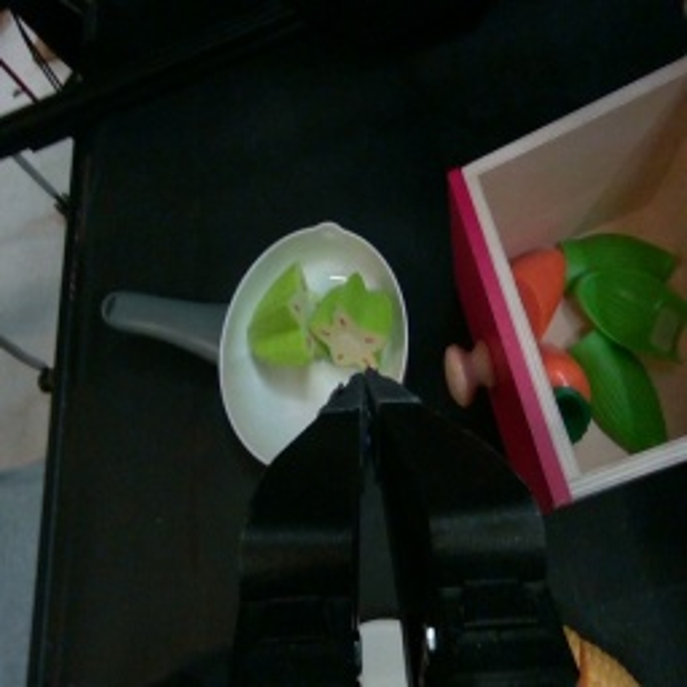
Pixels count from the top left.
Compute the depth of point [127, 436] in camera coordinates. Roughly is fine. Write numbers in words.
three hundred millimetres
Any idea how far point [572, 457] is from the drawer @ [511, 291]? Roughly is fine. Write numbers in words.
fifty-three millimetres
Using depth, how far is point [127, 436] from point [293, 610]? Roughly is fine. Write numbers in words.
two hundred seventy-three millimetres
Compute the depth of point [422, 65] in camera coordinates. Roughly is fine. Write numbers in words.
three hundred thirty-three millimetres
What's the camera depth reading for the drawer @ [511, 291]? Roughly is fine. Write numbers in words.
one hundred seventy millimetres
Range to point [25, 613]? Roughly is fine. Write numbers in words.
two hundred eighty-two millimetres
